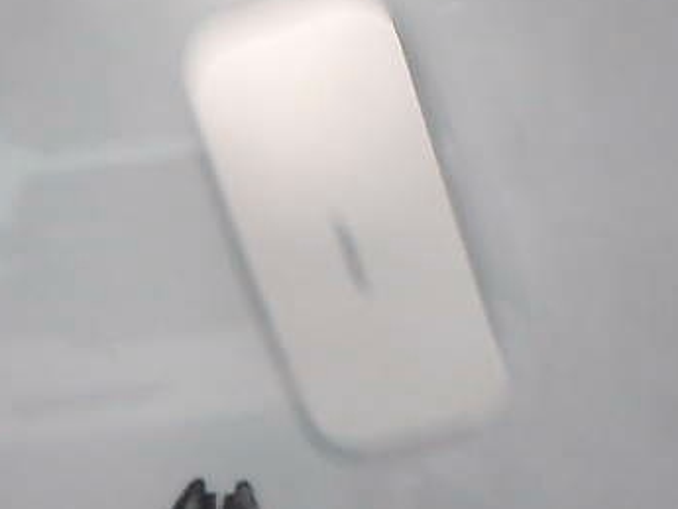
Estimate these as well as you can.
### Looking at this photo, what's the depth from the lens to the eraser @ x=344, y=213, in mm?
Approx. 268 millimetres

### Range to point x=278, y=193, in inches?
Approx. 10 inches

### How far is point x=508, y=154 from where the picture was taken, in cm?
Approx. 26 centimetres

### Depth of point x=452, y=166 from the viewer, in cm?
Approx. 26 centimetres

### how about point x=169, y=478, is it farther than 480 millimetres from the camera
No

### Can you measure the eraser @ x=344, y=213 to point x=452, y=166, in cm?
Approx. 3 centimetres

